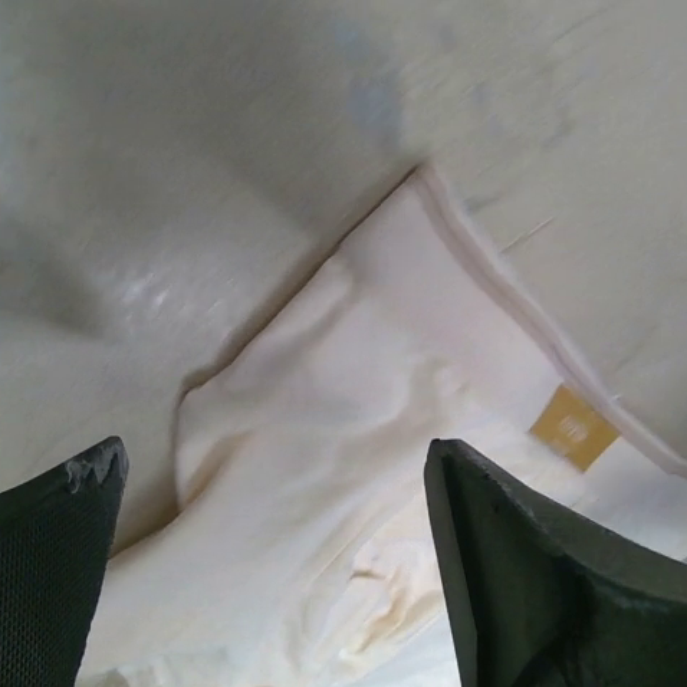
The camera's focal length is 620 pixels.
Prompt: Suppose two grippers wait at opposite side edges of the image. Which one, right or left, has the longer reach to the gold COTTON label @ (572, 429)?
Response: Left

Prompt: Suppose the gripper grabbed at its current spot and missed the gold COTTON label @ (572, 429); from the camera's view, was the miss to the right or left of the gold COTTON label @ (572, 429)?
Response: Left

